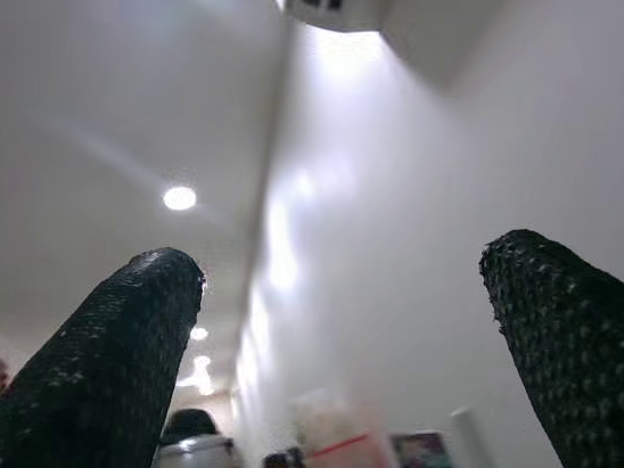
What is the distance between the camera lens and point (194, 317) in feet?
0.32

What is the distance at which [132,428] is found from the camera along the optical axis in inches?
2.63

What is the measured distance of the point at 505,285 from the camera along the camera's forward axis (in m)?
0.09

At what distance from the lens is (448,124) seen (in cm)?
82.3

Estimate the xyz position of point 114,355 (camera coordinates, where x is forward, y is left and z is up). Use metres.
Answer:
(0.064, 0.027, -0.017)

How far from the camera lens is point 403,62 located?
927mm

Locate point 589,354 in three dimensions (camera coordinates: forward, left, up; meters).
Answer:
(0.069, -0.041, -0.018)

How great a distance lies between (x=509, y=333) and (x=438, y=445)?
3.077ft

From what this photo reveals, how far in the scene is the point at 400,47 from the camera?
36.82 inches

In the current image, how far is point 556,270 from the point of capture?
7.8 cm

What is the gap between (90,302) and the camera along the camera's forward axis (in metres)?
0.07

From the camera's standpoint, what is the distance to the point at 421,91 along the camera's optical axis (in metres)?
0.88

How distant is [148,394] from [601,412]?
0.217ft

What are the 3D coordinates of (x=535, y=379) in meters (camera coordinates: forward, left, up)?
(0.081, -0.039, -0.025)
